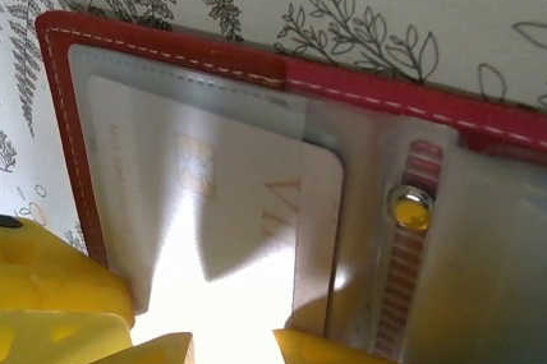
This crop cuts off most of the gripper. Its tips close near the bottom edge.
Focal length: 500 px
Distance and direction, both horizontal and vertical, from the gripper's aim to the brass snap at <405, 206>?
2.2 cm right, 3.9 cm up

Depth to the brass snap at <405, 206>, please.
6.6 cm

